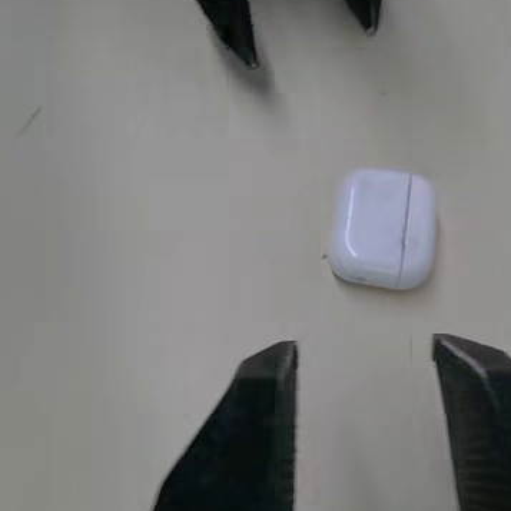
Question: Give me the width of the case near <384, 228>, please.
Answer: about 0.044 m

Question: Looking at this photo, what's the depth of the case near <384, 228>?
Answer: about 0.233 m

